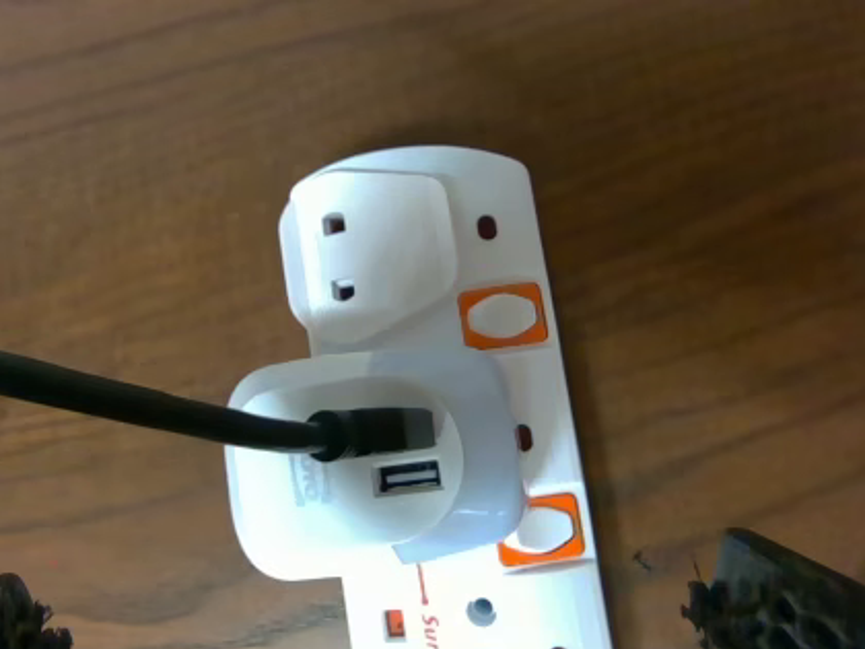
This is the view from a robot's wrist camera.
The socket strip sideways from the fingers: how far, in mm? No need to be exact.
32 millimeters right to line up with the socket strip.
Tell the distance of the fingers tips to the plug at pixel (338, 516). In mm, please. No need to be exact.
approx 48 millimeters
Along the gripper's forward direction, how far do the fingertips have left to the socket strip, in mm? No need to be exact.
51 millimeters ahead.
